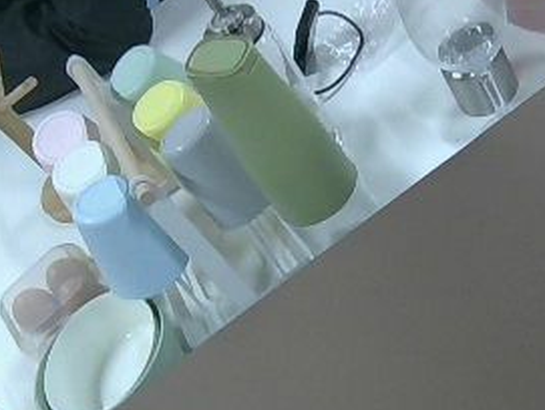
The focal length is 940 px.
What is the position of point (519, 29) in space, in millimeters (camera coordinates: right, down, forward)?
(228, -163, 858)

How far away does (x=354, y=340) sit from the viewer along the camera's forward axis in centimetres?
60.9

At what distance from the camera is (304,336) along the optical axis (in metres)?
0.635

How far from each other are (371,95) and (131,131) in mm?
242

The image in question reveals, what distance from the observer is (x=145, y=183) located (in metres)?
0.715

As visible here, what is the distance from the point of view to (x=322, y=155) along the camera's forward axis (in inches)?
27.61

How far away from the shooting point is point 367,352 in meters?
0.598

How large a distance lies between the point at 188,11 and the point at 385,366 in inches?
29.68

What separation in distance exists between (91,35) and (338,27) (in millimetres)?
312

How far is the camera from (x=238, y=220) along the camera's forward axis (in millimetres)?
770

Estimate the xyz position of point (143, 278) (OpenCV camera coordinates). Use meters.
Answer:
(-0.103, 0.060, 0.772)

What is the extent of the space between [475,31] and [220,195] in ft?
0.776

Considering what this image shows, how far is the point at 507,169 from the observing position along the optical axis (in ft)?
2.076

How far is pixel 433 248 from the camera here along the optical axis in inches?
24.55

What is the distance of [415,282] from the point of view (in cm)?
61.3

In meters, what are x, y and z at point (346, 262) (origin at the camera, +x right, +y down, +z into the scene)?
(0.052, 0.040, 0.657)

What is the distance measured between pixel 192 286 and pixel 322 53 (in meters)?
0.321
